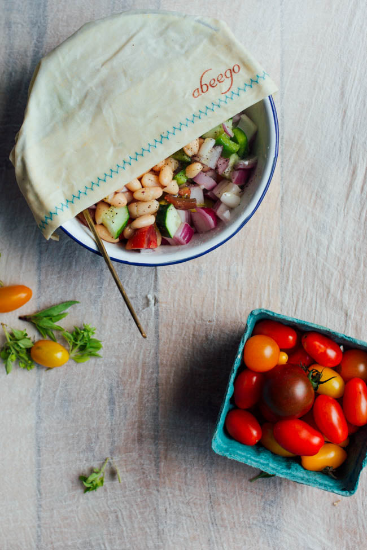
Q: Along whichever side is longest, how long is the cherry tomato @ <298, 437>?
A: 4.1 centimeters.
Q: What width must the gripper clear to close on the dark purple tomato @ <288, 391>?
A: 4.4 centimeters.
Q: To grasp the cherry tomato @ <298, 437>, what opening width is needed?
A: 2.6 centimeters.
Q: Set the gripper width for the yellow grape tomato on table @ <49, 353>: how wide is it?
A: 2.4 centimeters.
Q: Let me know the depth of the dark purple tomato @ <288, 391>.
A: 61.7 centimeters.
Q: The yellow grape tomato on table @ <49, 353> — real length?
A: 3.4 centimeters.
